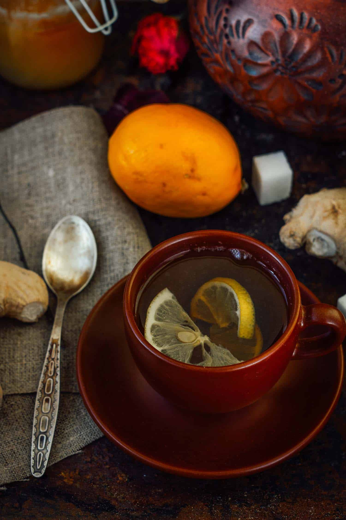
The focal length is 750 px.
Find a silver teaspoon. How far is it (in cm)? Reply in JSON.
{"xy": [64, 284], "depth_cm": 37.7}
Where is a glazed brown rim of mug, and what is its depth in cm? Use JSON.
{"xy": [205, 235], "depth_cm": 31.9}
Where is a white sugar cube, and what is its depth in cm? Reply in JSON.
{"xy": [272, 177], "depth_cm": 40.1}
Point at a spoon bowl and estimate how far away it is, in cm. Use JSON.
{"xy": [69, 257], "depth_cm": 38.4}
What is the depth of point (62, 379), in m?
0.348
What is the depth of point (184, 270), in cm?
32.5
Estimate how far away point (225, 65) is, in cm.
39.7
